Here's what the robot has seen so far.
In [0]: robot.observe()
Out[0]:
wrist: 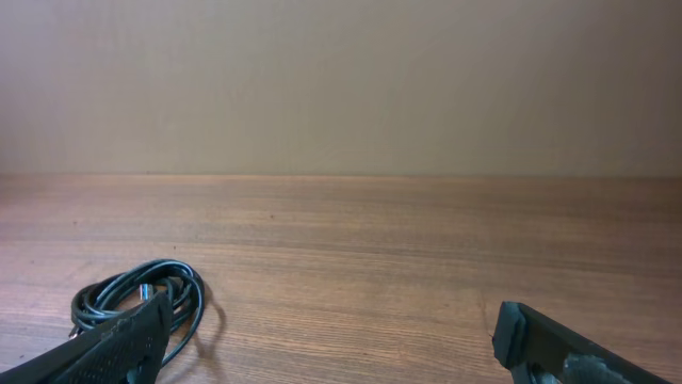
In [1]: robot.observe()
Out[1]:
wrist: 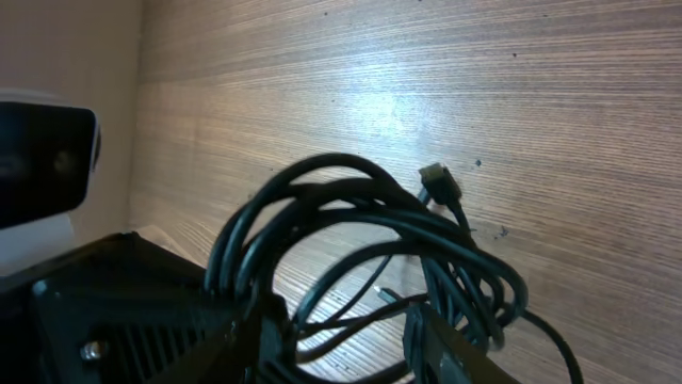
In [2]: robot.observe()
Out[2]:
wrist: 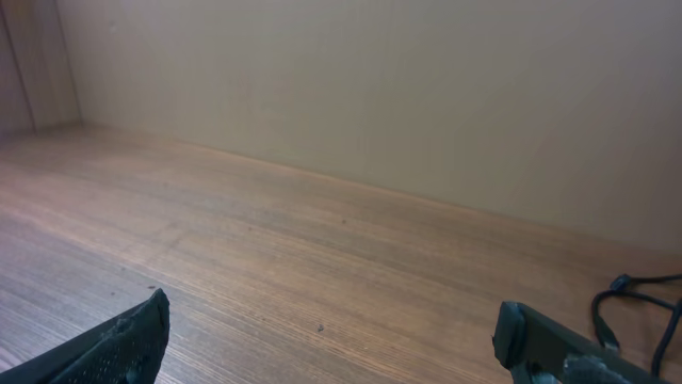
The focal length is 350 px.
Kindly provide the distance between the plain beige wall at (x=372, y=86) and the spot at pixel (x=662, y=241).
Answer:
Estimated: 50.5cm.
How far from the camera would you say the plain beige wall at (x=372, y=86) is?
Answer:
60.1cm, roughly.
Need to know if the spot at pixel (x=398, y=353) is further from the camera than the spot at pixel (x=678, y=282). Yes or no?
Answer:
no
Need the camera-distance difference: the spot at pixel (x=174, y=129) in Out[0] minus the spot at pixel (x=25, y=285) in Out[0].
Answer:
Looks like 25.4cm.
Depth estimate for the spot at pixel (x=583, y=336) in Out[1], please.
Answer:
I'd estimate 25.2cm.
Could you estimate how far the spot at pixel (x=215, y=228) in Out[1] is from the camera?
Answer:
About 54.4cm from the camera.
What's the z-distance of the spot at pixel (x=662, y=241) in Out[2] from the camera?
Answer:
Roughly 51.3cm.
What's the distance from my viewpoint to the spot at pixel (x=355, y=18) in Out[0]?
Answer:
That's 52.9cm.
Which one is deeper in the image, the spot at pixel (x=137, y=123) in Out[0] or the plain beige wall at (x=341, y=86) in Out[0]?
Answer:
The spot at pixel (x=137, y=123) in Out[0] is farther.
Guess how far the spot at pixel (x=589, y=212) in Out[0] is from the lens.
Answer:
Maybe 46.7cm.
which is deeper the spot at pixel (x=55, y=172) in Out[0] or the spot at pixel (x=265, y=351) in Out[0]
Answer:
The spot at pixel (x=55, y=172) in Out[0] sits farther back.
